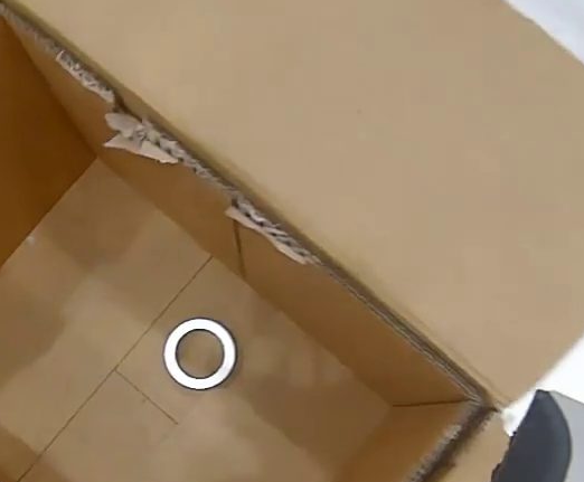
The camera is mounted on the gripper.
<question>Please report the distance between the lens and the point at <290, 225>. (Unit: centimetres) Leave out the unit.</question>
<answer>24.3</answer>
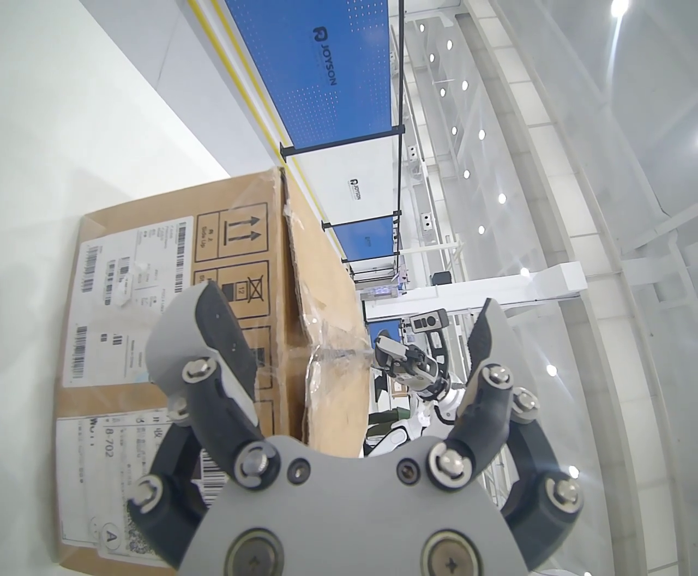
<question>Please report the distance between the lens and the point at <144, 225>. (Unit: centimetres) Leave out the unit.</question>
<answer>17.5</answer>
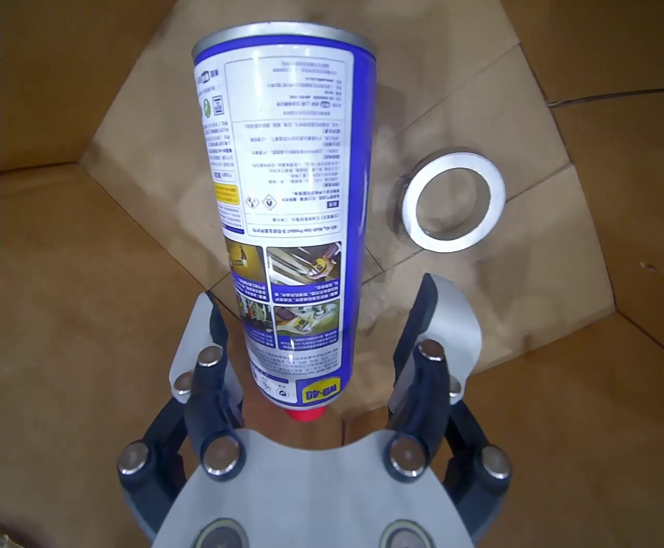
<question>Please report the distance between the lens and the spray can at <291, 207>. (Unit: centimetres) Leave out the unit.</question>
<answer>7.5</answer>
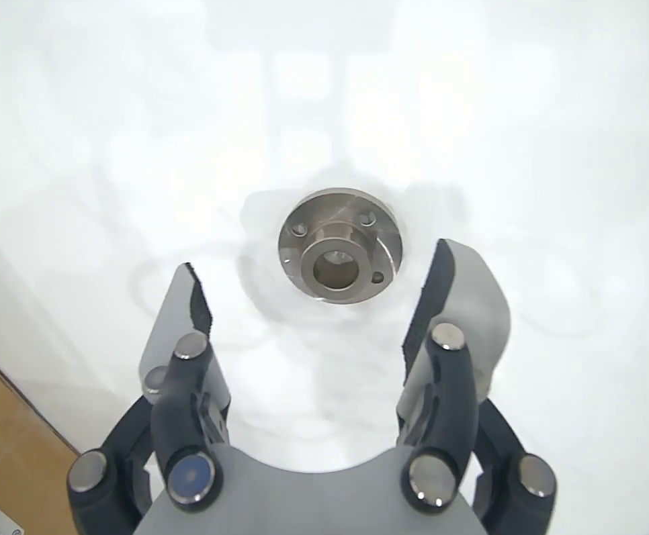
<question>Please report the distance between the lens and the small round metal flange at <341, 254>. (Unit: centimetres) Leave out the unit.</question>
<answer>13.5</answer>
